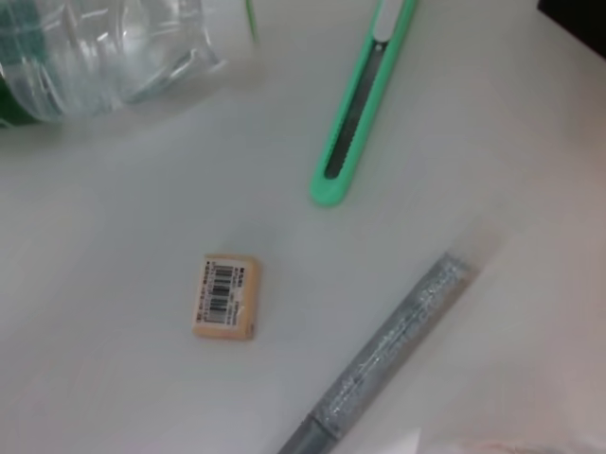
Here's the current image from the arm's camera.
pixel of the eraser:
(x=227, y=295)
line length pixel (x=495, y=115) to pixel (x=553, y=186):
38 millimeters.
